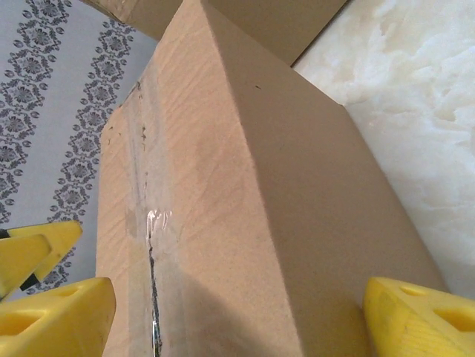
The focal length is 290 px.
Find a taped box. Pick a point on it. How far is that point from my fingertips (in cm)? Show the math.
Where the fingertips would meet: pixel (239, 292), depth ≈ 9.3 cm
Taped box: pixel (266, 210), depth ≈ 8.9 cm
Ahead = object depth - fingertip depth = 8.9 - 9.3 = -0.4 cm
Right of the fingertips ≈ 0.8 cm
Down from the fingertips ≈ -2.7 cm
Straight-line distance = √(ahead² + right² + down²) = √((-0.4)² + 0.8² + (-2.7)²) = 2.8 cm
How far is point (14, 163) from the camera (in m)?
0.567
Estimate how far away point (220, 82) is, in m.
0.120
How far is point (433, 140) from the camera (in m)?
0.205
